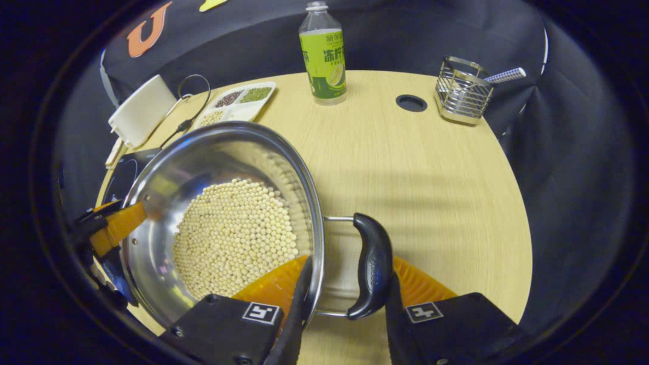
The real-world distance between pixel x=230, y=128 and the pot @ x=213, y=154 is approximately 52 mm.
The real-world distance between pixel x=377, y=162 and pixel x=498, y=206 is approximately 184 mm.
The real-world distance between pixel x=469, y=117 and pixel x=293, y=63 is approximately 486 mm.
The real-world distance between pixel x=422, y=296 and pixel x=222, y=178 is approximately 260 mm.
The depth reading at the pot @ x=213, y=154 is 217 mm.
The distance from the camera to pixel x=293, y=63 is 460 mm.
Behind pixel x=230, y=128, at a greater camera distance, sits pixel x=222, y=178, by 45 mm.
